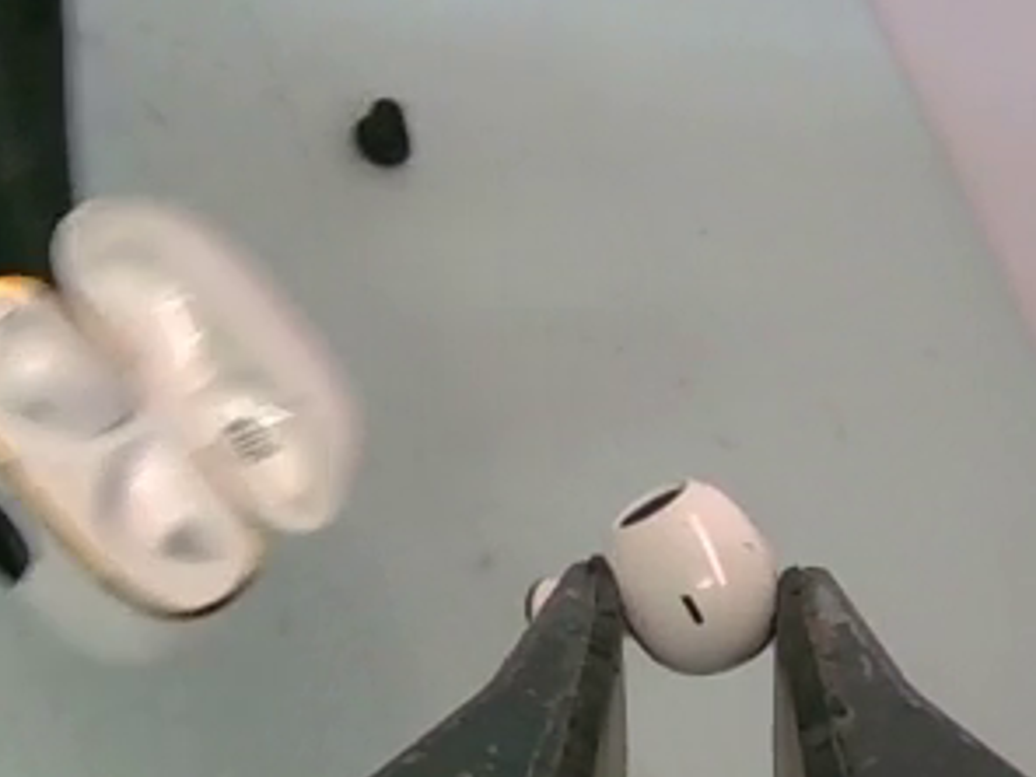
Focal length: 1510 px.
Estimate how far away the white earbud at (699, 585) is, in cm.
13.6
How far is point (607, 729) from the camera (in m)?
0.11
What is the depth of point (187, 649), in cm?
41.5
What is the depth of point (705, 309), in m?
0.62
